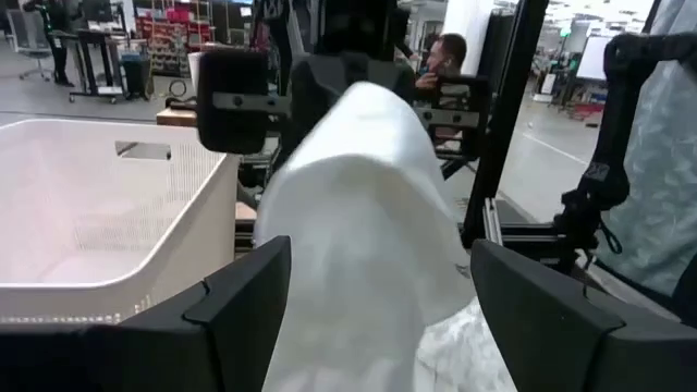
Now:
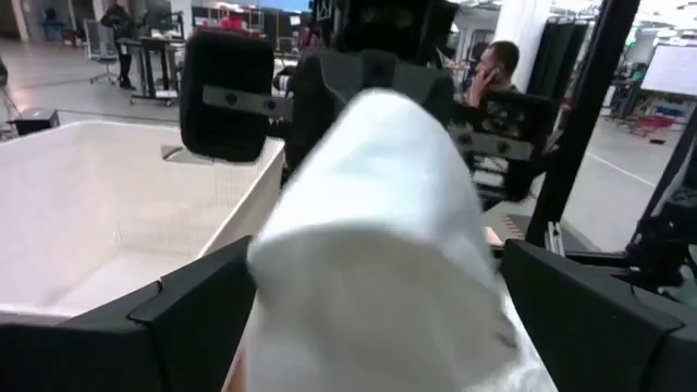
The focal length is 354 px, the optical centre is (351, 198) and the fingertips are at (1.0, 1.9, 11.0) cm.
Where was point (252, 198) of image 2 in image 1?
[206, 192]
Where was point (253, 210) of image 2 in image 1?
[208, 203]
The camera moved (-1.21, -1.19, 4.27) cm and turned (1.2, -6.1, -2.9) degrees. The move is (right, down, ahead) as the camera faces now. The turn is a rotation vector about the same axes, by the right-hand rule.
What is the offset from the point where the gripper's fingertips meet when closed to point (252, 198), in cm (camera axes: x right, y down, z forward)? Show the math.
Match in image 1: (206, 192)
Lens distortion: small, but the shift is too small to rely on once the turn is undone
Depth by eye: about 34.4 cm
Right of the camera = (x - centre x) * depth / focal length = (252 - 351) * 34.4 / 354 = -9.6 cm
Down from the camera = (y - centre y) * depth / focal length = (198 - 198) * 34.4 / 354 = 0.0 cm
Offset = (right, down, depth) - fingertips = (-9.6, 0.0, 34.4) - (1.0, 1.9, 11.0) = (-10.6, -1.9, 23.4) cm
Would closing now pinch that exact spot? no
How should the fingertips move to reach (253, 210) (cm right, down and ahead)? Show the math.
Match in image 1: (208, 203)
Lens distortion: small
Without the rotation = (208, 203) rotated by (-1.2, 6.1, 2.9) degrees = (250, 204)
Disparity in y = 204 - 210 = -6 px, too small to triangulate
Depth by eye: about 35.5 cm
Right of the camera = (x - centre x) * depth / focal length = (253 - 351) * 35.5 / 354 = -9.8 cm
Down from the camera = (y - centre y) * depth / focal length = (210 - 198) * 35.5 / 354 = 1.2 cm
Offset = (right, down, depth) - fingertips = (-9.8, 1.2, 35.5) - (1.0, 1.9, 11.0) = (-10.8, -0.7, 24.5) cm
Would closing now pinch that exact spot? no
